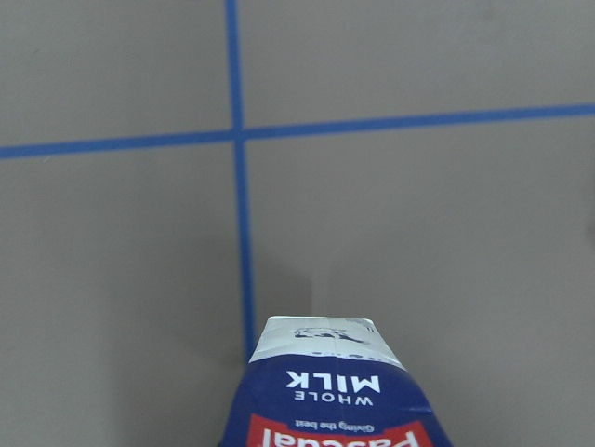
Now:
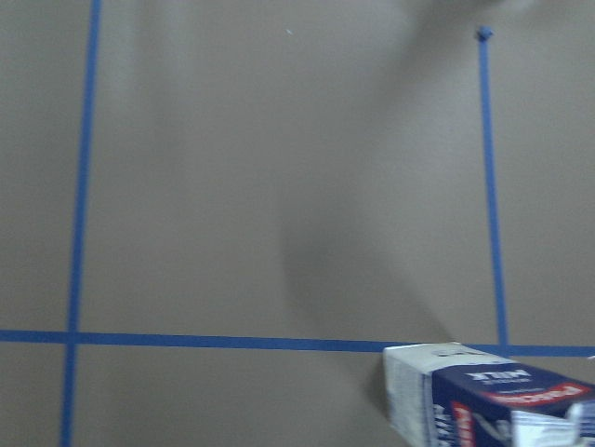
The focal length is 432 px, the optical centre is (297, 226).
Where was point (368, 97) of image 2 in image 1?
out of view
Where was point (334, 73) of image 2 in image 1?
out of view
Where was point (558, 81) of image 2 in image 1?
out of view
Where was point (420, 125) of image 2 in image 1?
out of view
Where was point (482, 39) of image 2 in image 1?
out of view
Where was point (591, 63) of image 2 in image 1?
out of view
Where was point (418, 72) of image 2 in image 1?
out of view
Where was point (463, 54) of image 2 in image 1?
out of view
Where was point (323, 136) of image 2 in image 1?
out of view
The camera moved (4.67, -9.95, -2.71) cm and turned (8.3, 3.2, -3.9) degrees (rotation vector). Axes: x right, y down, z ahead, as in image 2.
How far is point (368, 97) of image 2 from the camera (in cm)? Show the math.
Match in image 1: out of view, so can't triangulate
Estimated depth ≈ 44.7 cm
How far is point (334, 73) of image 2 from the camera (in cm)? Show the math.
Match in image 1: out of view, so can't triangulate
Estimated depth ≈ 44.8 cm
